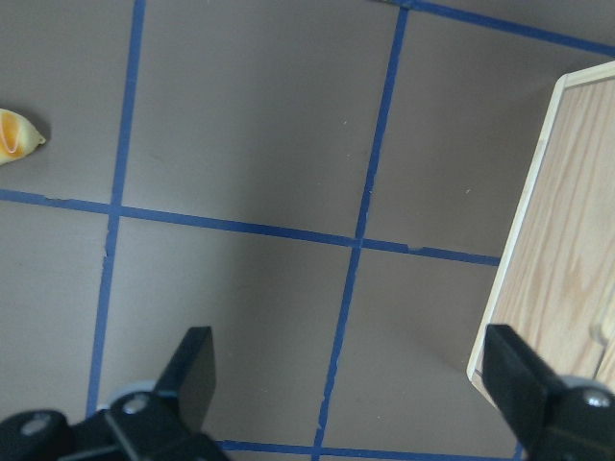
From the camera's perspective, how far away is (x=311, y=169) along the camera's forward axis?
1.461 feet

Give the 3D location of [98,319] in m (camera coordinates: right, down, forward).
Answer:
(-0.214, 0.089, 0.443)

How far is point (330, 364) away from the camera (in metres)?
0.48

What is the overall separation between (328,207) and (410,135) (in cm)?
11.0

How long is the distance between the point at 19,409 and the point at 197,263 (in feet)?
0.76

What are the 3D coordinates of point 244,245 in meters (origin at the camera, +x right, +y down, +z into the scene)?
(-0.071, 0.017, 0.449)

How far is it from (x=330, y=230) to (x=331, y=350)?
12.9 centimetres

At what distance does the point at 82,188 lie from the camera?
1.383ft

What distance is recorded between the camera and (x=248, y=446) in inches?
19.08

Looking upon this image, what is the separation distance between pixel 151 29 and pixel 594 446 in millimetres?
441

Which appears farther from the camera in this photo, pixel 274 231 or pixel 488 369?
pixel 274 231

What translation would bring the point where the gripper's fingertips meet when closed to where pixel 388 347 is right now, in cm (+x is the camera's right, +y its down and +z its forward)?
(6.8, 9.0, 32.7)

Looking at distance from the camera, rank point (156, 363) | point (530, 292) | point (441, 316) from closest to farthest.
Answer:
point (530, 292) < point (156, 363) < point (441, 316)

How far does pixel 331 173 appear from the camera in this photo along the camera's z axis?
17.64 inches

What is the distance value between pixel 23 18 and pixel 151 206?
195 millimetres

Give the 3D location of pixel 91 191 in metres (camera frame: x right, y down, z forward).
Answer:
(-0.211, -0.035, 0.423)

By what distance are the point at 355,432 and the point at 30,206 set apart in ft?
1.33

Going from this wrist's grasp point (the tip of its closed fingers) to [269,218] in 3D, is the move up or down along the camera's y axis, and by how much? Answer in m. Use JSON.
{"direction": "up", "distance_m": 0.049}

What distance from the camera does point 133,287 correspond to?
44.2 centimetres

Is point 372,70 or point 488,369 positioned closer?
point 488,369

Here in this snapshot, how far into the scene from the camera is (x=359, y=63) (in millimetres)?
435

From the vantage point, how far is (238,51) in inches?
16.51

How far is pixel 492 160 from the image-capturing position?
18.39 inches

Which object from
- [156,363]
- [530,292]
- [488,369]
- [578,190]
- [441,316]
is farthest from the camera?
[441,316]

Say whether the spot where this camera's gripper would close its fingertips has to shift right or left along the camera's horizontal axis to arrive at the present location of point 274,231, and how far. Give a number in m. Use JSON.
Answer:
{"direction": "left", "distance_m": 0.053}

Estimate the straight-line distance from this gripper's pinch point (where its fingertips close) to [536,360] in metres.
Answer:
0.06

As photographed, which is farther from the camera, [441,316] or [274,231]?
[441,316]
